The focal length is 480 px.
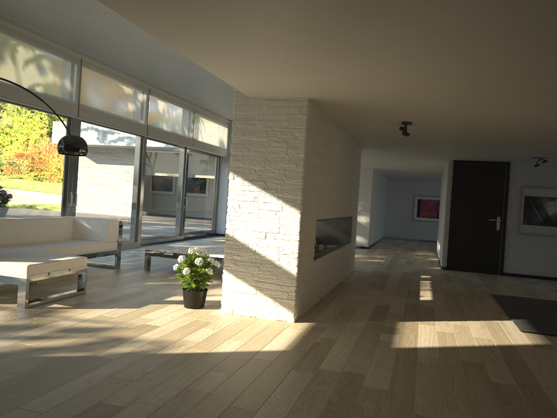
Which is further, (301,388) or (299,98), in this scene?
(299,98)

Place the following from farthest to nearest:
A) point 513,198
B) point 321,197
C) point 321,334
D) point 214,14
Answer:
point 513,198 → point 321,197 → point 321,334 → point 214,14

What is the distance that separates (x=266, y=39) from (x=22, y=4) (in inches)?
160

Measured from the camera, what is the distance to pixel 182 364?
9.84ft

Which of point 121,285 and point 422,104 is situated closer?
point 422,104

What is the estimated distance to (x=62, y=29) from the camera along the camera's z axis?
20.2 feet

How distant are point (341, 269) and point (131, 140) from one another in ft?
15.0

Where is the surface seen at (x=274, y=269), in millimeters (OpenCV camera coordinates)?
(-31, 588, 4244)

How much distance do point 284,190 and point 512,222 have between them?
5660mm

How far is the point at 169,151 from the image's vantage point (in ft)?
33.4

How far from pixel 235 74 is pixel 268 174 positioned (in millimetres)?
1030

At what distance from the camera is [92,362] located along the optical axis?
293 cm

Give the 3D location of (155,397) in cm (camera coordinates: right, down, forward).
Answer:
(-64, 101, 249)

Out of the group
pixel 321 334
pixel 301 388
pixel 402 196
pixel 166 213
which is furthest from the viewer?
pixel 402 196

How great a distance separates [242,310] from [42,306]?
5.72ft

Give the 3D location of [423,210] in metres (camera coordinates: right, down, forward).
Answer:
(4.69, 0.24, 15.61)

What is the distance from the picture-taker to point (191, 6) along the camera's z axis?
7.54 ft

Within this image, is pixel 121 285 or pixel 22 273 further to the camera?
pixel 121 285

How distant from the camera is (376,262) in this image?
29.8ft

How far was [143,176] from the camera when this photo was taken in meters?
9.06

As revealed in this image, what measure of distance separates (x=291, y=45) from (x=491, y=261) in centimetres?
693

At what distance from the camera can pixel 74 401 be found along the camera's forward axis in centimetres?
238

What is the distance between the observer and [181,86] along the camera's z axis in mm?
8990
